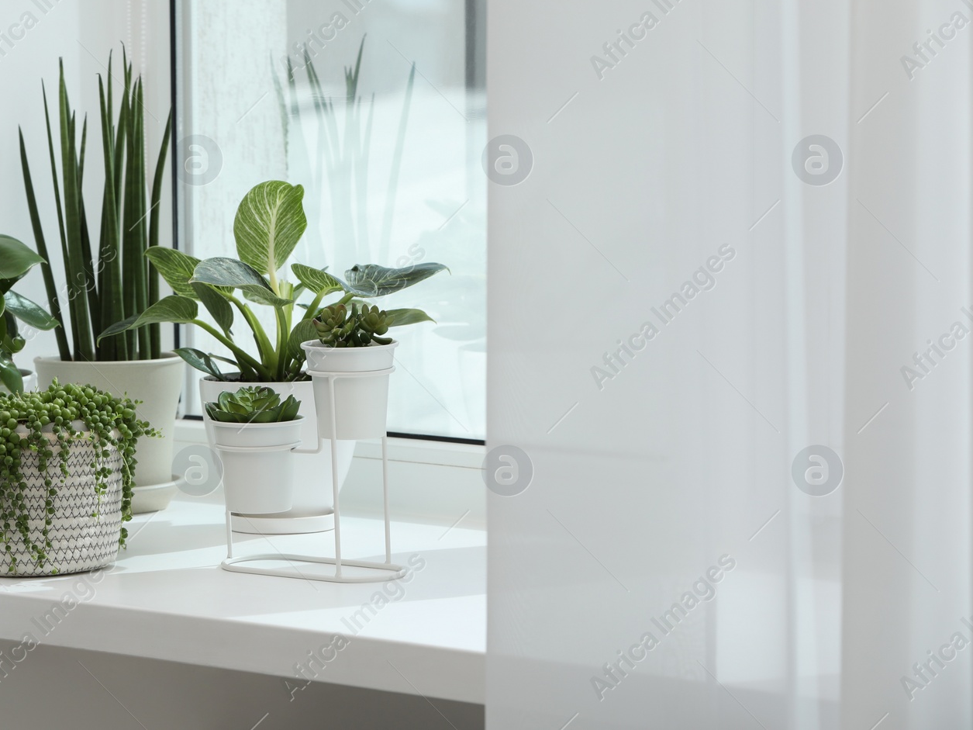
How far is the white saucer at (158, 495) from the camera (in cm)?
267.9
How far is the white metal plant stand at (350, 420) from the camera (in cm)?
250.3
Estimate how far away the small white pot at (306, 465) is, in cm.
259.1
